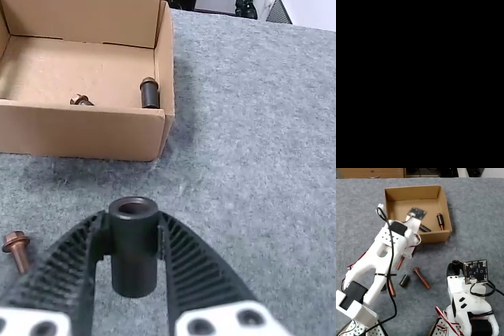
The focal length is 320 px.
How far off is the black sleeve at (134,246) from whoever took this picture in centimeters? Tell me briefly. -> Close to 12.3 cm.
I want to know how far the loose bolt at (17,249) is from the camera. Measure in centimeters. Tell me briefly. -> Close to 22.7 cm.
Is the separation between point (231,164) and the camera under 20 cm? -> nope
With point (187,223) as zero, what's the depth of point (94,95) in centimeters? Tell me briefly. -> 5.6 cm behind.
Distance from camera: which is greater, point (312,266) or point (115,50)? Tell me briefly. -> That's point (115,50).
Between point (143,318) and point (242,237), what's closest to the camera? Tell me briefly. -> Point (143,318) sits closer.
